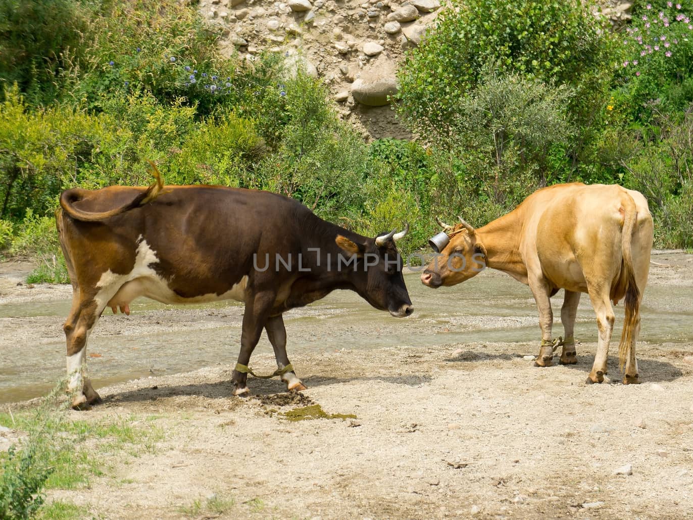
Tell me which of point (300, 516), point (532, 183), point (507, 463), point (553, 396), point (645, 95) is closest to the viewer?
point (300, 516)

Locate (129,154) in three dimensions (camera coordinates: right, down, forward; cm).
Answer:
(-444, -216, 1768)

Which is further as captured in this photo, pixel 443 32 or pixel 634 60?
pixel 634 60

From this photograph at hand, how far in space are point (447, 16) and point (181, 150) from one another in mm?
7390

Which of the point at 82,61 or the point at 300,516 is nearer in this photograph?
the point at 300,516

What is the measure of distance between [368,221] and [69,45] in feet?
32.1

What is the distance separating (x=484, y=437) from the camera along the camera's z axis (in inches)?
240

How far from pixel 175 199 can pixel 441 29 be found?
15.5 meters

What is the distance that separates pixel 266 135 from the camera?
22997mm

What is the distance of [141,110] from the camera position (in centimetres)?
1987

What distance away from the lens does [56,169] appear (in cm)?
1816

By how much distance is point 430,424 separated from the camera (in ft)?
21.2

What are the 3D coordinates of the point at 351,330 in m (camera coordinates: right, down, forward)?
(0.07, 0.90, 10.95)

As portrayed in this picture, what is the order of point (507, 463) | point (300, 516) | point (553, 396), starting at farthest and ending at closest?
point (553, 396) → point (507, 463) → point (300, 516)

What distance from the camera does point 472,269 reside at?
9.83 m

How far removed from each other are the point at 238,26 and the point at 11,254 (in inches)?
504

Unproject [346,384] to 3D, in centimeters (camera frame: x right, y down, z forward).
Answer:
(0, 115, 792)

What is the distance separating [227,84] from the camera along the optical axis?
926 inches

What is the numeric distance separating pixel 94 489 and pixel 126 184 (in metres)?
12.2

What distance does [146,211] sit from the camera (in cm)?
734

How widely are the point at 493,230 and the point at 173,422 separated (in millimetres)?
4511

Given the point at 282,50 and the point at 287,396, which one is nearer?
the point at 287,396

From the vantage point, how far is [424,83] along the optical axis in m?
20.9
